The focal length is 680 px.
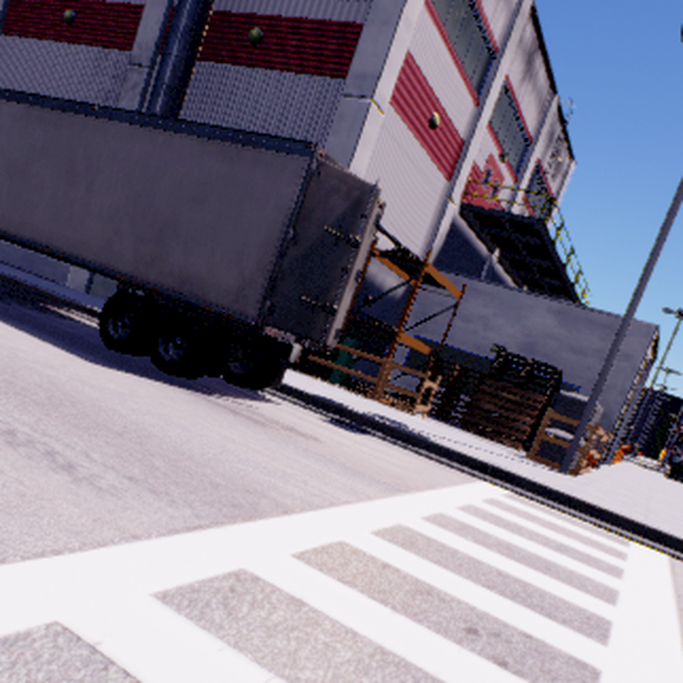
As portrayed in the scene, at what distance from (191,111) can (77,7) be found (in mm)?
6892

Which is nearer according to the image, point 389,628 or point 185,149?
point 389,628

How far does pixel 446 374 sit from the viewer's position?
23308 millimetres

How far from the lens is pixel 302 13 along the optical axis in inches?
813

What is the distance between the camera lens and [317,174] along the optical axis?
416 inches

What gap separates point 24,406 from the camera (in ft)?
18.2

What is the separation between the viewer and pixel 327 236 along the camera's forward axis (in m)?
10.9

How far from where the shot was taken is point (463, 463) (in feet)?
40.0

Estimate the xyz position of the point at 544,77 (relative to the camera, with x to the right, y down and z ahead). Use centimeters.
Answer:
(840, -1098, 3220)

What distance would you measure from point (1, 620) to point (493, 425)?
2032 centimetres

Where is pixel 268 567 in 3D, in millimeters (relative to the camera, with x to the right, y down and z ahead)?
(-438, 1342, 3836)

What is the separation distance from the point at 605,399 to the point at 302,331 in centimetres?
1549

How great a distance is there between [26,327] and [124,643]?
30.7 ft

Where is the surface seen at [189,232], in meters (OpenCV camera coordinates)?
(-2.53, -1.73, 11.25)

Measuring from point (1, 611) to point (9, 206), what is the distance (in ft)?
42.0

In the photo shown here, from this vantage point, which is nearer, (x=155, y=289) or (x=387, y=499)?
(x=387, y=499)

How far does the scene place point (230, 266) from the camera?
10.8m

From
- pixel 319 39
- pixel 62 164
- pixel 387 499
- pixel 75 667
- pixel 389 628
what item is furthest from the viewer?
pixel 319 39

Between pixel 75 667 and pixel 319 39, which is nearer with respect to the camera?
pixel 75 667

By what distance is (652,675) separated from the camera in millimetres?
4437

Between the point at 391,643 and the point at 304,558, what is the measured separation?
99 centimetres

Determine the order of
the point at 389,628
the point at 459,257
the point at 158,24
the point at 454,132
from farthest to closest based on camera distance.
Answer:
the point at 459,257 → the point at 454,132 → the point at 158,24 → the point at 389,628

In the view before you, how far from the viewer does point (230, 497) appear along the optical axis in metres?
5.03
